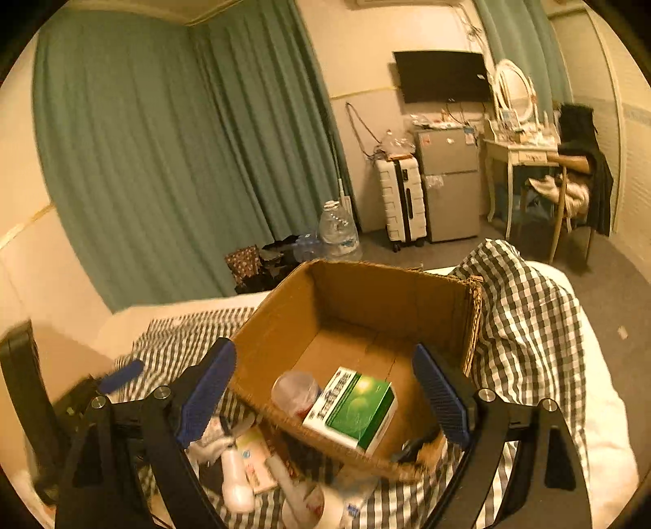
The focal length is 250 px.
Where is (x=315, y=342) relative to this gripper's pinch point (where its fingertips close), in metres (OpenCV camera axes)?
(-0.019, 0.091, 0.325)

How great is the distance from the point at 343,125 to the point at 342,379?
1.91 metres

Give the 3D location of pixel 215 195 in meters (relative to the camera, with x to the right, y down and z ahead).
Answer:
(-0.849, -0.602, 1.743)

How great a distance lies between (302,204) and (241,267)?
789mm

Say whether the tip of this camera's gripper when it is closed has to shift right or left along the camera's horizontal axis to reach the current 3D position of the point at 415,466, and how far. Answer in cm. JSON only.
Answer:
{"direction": "right", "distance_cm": 6.9}

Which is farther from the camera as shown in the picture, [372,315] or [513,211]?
[513,211]

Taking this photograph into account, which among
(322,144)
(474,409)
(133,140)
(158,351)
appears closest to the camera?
(474,409)

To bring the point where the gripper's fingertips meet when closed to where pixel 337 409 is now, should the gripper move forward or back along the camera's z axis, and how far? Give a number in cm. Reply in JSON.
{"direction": "forward", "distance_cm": 13.6}

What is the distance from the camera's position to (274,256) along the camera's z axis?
2.00 metres

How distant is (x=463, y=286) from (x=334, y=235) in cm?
137.7

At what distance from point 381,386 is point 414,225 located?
1.56 metres

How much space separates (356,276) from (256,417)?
0.882 ft

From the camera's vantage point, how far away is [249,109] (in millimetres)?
1727

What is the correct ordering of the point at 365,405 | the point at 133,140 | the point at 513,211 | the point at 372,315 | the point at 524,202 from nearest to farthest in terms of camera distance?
the point at 365,405 < the point at 372,315 < the point at 133,140 < the point at 524,202 < the point at 513,211

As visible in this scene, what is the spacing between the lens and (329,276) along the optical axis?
40.3cm

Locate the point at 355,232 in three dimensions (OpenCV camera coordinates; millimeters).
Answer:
(207, -288, 1712)

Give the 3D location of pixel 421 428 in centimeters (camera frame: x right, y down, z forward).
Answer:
(13.0, 21.1, 27.7)

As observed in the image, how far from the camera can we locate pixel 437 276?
0.29 metres

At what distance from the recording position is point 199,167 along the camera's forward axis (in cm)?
154.2

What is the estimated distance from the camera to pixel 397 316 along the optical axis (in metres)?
0.37

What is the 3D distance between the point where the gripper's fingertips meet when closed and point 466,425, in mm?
82

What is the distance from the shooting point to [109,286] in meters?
0.82

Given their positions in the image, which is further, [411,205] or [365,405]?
[411,205]

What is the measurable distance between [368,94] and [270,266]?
1.55 m

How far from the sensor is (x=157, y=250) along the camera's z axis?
1.14 meters

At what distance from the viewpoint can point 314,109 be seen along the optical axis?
5.503 feet
